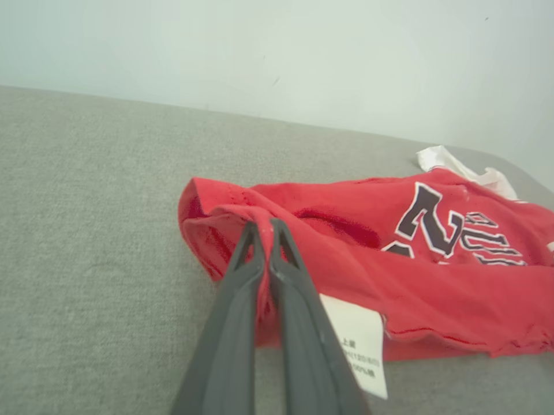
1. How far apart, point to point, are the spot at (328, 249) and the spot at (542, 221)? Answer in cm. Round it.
roughly 31 cm
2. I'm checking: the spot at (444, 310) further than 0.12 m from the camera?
yes
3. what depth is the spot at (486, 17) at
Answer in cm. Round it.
roughly 56 cm
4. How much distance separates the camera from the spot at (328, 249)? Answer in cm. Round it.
roughly 15 cm
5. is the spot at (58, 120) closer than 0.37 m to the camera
yes
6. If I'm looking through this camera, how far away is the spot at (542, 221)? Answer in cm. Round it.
roughly 31 cm
